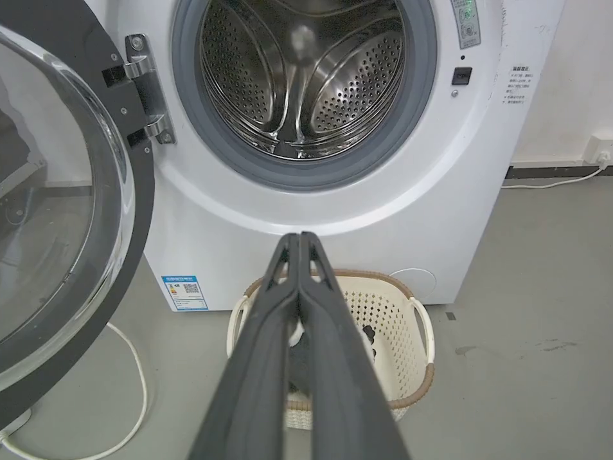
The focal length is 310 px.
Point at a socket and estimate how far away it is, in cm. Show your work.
Pixel: (606, 142)
Endpoints: (596, 163), (612, 131)
Span in the image = √((612 - 596)² + (163 - 131)²) = 36 px
True span ≈ 11.2 cm
Depth = focal length × true span / span in the image = 310 × 11.2 / 36 = 96.4 cm
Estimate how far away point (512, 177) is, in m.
1.067
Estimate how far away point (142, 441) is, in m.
0.510
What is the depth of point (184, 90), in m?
0.413
